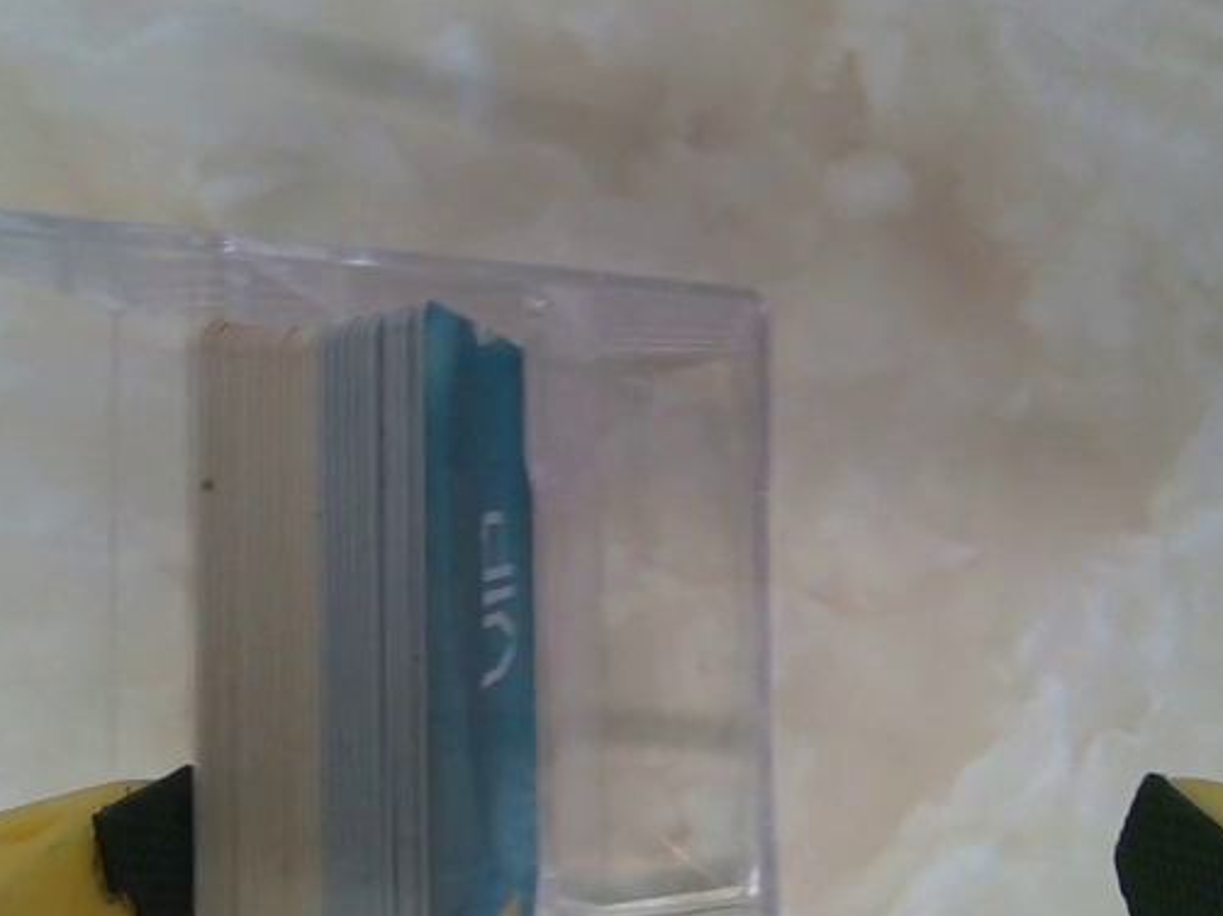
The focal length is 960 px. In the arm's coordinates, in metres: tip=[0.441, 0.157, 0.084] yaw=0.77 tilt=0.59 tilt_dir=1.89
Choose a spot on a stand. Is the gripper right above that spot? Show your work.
Stand: pixel (663, 605)
Where the gripper would land: (534, 701)
Offset right in the picture ≈ 0.024 m
Offset up in the picture ≈ 0.016 m
Picture right, in the arm's axes = (cos(yaw), sin(yaw)) = (cos(0.77), sin(0.77)) = (0.718, 0.696)
Picture up, in the arm's axes = (-sin(yaw), cos(yaw)) = (-0.696, 0.718)
Move = offset right × picture right + offset up × picture up = 0.024 × (0.718, 0.696) + 0.016 × (-0.696, 0.718) = (0.006, 0.028) m
New position = tip + move = (0.441, 0.157) + (0.006, 0.028) = (0.447, 0.185) m
Distance to move = √(0.006² + 0.028²) = 0.029 m
Lined up (within 0.02 m)? 0.029 ≥ 0.02, so no
